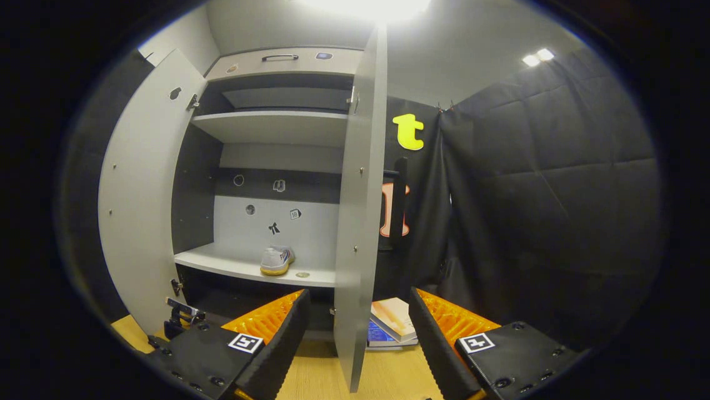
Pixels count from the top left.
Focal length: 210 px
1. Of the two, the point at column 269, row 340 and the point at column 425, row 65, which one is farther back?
the point at column 425, row 65
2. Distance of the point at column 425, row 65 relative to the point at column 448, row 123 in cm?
64.0 cm
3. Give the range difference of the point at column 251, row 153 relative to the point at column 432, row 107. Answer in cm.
-47.1 cm
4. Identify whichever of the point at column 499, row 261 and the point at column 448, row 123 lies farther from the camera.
the point at column 448, row 123
